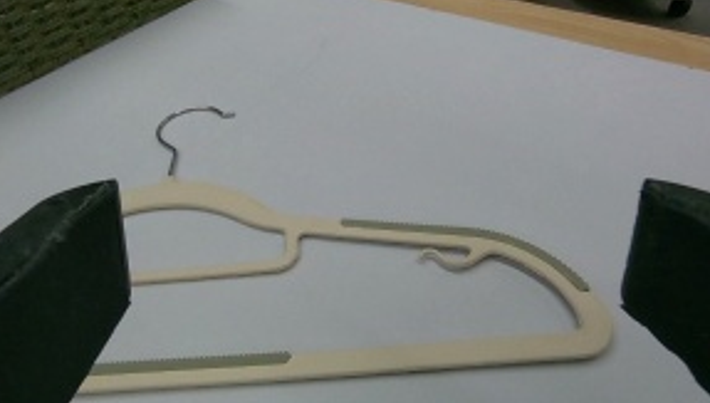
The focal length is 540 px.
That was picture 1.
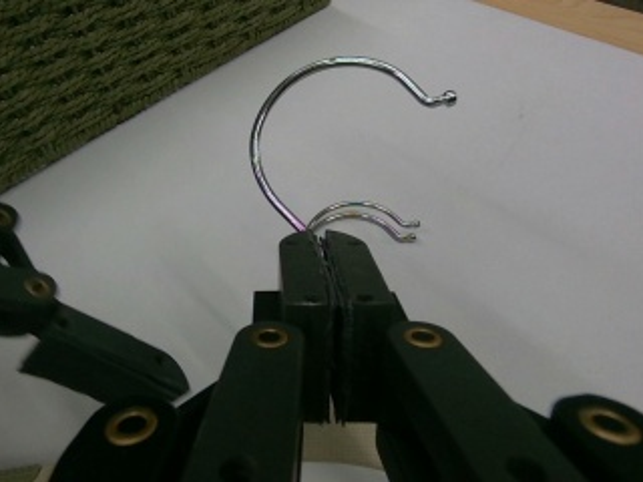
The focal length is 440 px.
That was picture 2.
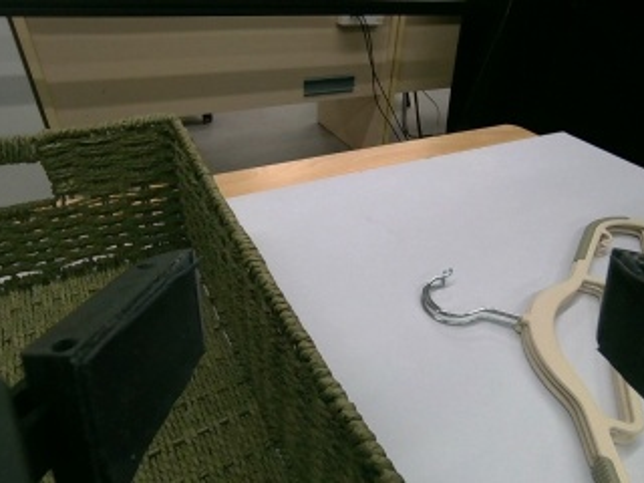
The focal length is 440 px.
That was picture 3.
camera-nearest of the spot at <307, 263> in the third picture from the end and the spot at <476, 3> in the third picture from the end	the spot at <307, 263> in the third picture from the end
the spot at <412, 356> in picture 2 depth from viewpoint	6.7 centimetres
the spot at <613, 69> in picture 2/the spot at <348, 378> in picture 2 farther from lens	the spot at <613, 69> in picture 2
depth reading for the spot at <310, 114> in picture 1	35.8 centimetres
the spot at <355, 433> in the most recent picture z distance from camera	13.4 centimetres
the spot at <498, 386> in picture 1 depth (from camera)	21.6 centimetres
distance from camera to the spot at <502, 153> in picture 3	61.0 centimetres
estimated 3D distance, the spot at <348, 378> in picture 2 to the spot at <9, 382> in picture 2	15.9 centimetres
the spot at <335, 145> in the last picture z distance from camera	208.3 centimetres
